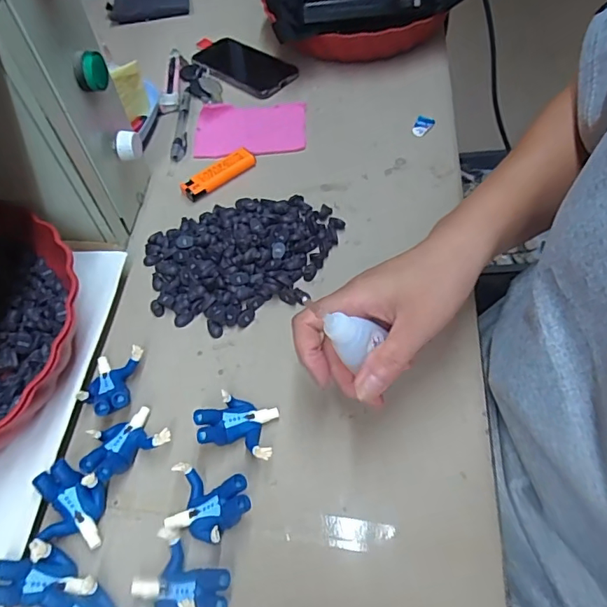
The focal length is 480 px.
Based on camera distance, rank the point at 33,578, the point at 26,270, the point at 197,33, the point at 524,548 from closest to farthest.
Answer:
the point at 33,578
the point at 524,548
the point at 26,270
the point at 197,33

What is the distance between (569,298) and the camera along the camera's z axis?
27.9cm

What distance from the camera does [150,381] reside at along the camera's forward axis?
373 mm

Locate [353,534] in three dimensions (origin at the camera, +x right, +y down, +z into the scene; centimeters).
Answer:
(3.0, 14.3, 30.9)

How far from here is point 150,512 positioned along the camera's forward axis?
12.54 inches

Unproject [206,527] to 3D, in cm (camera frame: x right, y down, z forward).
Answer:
(-6.0, 13.8, 30.2)

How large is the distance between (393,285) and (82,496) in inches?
9.48

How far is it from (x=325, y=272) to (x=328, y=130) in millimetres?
203

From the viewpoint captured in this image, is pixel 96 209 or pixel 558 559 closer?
pixel 558 559

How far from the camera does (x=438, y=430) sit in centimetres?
34.0

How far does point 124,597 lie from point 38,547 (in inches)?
2.37

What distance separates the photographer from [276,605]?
28.8 cm

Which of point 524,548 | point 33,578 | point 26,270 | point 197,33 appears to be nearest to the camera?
point 33,578

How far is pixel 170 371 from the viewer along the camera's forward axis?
14.86 inches

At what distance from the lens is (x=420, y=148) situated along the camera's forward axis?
0.511m

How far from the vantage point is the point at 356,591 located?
29.2 cm

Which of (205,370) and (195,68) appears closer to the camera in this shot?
(205,370)

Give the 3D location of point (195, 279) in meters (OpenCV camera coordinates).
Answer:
(-0.091, -0.020, 0.404)

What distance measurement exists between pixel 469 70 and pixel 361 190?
0.296 meters

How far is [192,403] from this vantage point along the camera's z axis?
1.182ft

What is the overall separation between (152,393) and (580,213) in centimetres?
30.6

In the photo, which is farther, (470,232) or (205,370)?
(205,370)

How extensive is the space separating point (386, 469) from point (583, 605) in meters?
0.137
